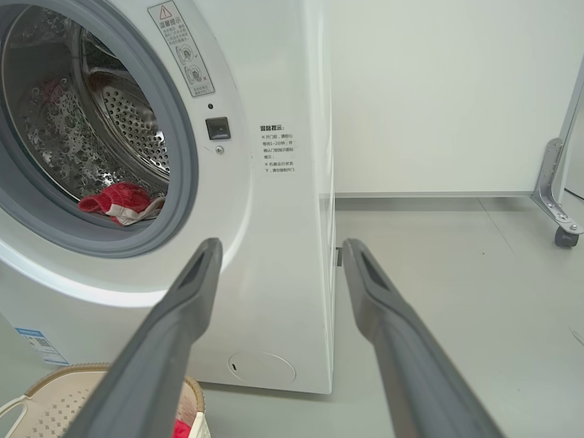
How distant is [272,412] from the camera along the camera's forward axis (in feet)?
1.522

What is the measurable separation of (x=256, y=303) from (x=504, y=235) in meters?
0.735

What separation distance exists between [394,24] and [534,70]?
0.311 metres

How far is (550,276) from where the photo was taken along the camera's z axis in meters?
0.684

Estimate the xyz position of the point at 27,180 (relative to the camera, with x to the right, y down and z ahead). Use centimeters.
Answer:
(-35.9, -5.4, 39.4)

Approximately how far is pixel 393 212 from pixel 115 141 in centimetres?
76.4

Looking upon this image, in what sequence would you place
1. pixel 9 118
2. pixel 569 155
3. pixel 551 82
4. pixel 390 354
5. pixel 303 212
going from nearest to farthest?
pixel 390 354, pixel 303 212, pixel 9 118, pixel 551 82, pixel 569 155

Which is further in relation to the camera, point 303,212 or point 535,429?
point 535,429

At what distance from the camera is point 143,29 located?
24.7 cm

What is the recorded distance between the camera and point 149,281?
392 millimetres

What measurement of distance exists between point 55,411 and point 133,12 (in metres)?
0.508

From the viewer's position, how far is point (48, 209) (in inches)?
15.23

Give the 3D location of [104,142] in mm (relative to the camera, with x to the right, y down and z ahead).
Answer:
(-407, -167, 653)

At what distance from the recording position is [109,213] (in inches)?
15.34

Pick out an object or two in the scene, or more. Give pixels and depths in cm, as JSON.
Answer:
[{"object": "steel drum", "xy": [129, 115], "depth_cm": 64.5}]

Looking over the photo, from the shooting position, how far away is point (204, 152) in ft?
0.967

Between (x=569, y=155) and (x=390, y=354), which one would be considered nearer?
(x=390, y=354)

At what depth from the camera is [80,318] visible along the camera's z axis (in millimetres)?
427
